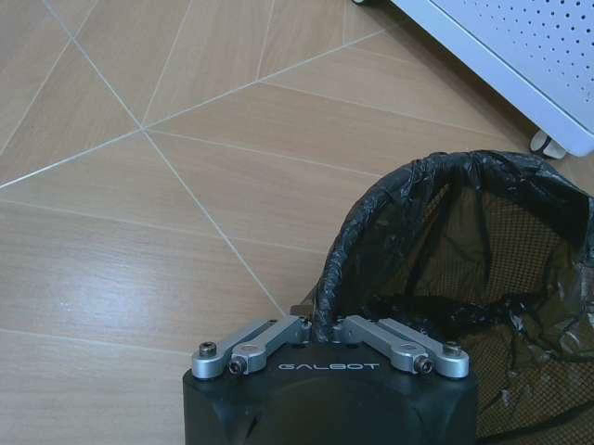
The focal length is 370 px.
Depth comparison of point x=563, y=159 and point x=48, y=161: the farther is point x=563, y=159.
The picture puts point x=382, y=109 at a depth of 619 mm.
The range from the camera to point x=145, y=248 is 428 mm.
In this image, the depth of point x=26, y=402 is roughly 339 mm.
